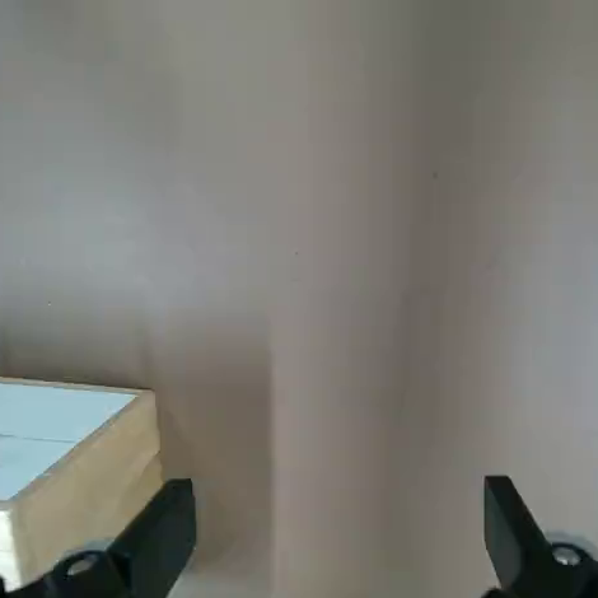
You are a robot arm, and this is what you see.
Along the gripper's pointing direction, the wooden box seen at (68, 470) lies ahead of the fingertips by 0.241 meters.
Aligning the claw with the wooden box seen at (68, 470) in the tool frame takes 0.245 meters left and 0.110 meters down.
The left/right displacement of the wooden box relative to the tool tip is 0.245 meters left.
